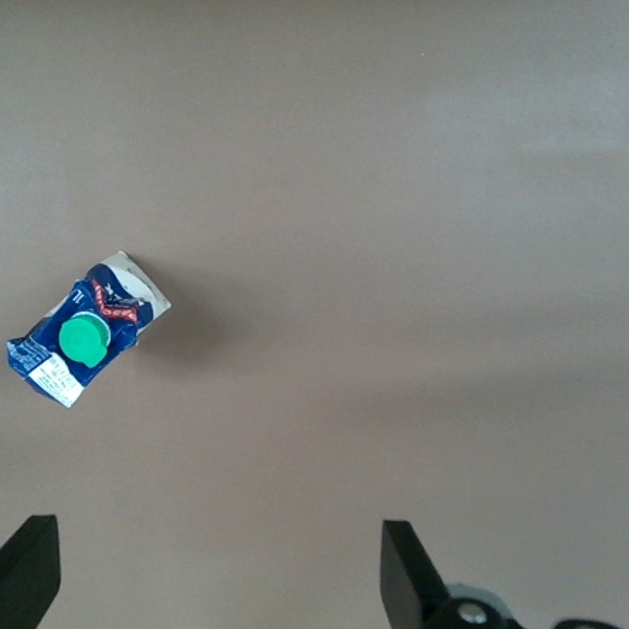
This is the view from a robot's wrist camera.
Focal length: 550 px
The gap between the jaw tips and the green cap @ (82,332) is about 240 mm.
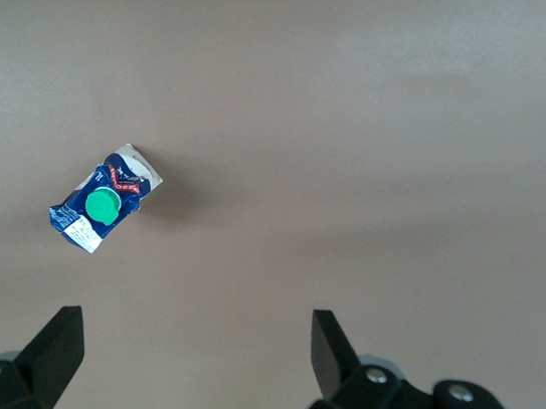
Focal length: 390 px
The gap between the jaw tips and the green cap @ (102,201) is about 246 mm.
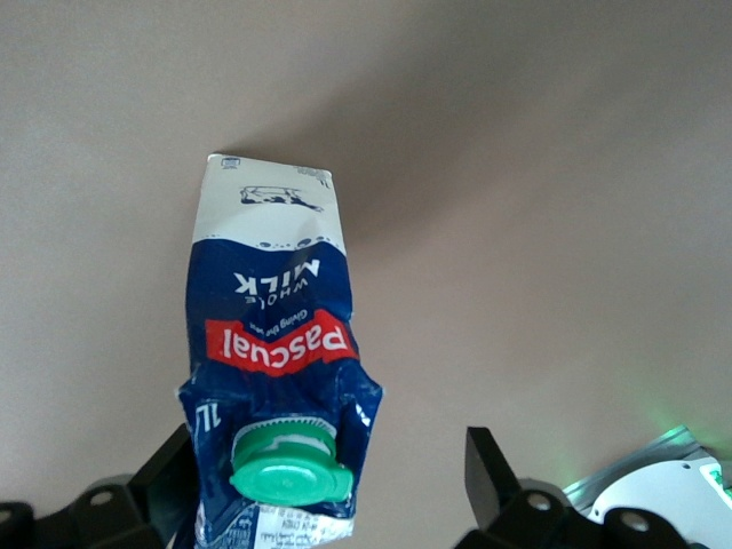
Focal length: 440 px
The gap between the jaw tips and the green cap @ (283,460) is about 49 mm.
